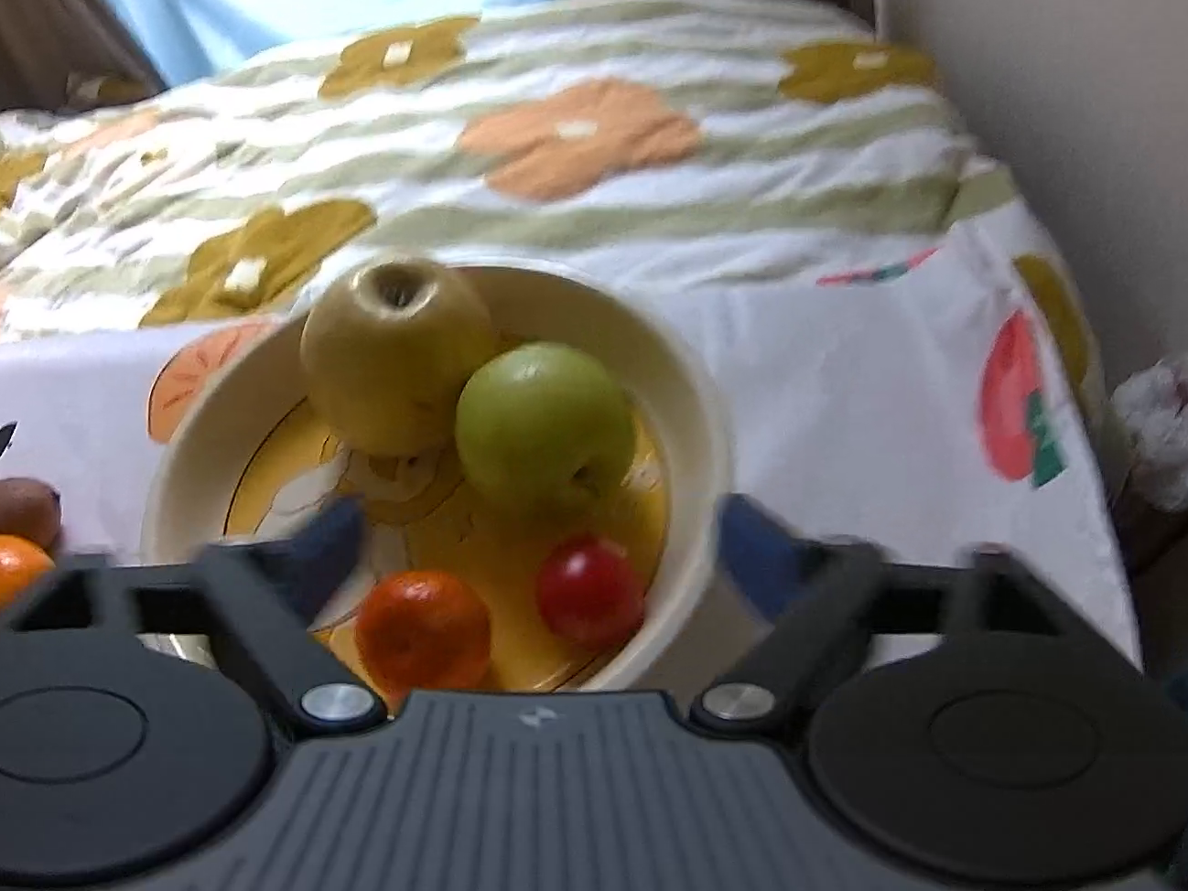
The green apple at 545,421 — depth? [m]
Maybe 0.194 metres.
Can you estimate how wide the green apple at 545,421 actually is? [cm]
roughly 5.5 centimetres
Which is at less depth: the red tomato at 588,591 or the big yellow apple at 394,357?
The closer one is the red tomato.
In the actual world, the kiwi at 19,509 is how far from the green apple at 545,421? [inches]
About 9.2 inches, straight-line.
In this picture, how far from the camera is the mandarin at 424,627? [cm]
16.6 centimetres from the camera.
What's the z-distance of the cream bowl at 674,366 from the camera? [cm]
22.5 centimetres or so.
